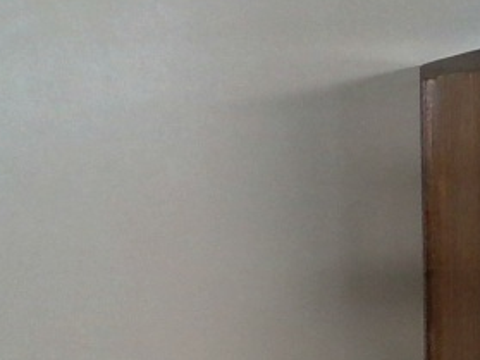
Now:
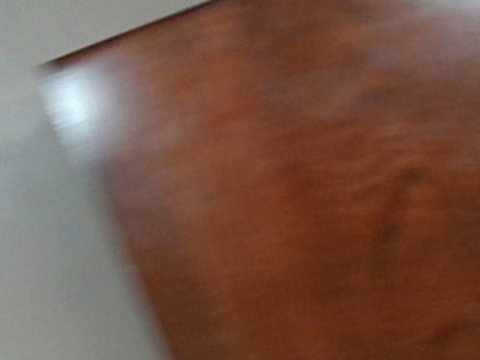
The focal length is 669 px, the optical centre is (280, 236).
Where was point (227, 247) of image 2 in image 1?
out of view
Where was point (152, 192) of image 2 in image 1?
out of view
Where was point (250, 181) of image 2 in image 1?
out of view
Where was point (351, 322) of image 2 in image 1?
out of view
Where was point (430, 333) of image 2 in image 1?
out of view
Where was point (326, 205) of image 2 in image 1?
out of view
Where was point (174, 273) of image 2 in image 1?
out of view
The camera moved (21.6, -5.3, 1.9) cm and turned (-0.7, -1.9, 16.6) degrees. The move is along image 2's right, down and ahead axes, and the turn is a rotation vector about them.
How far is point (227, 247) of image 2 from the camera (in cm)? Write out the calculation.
Same point in image 1: out of view, so can't triangulate
Depth by eye ≈ 35.4 cm
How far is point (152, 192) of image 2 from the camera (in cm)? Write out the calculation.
Same point in image 1: out of view, so can't triangulate
Depth by eye ≈ 34.7 cm
